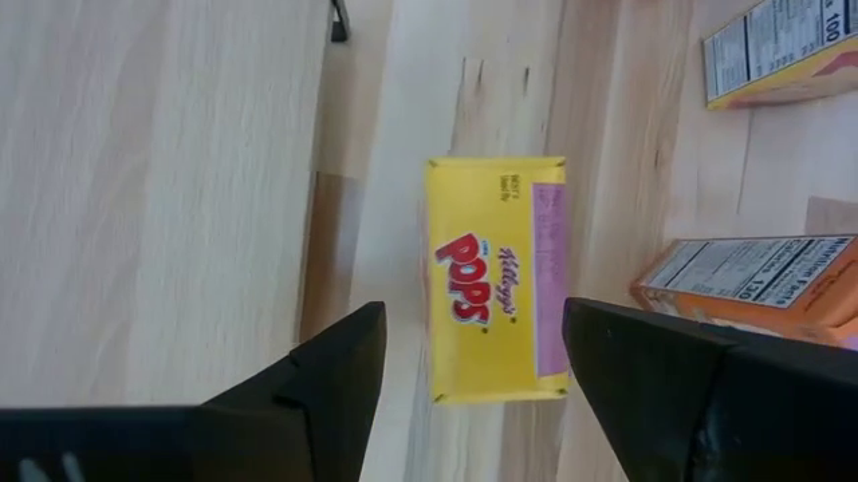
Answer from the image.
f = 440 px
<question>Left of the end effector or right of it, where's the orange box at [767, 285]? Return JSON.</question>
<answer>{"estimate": "right"}</answer>
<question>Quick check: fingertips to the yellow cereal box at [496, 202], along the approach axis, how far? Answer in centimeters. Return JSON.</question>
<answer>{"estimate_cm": 2.1}</answer>
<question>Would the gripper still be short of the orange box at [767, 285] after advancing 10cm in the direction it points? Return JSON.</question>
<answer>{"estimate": false}</answer>
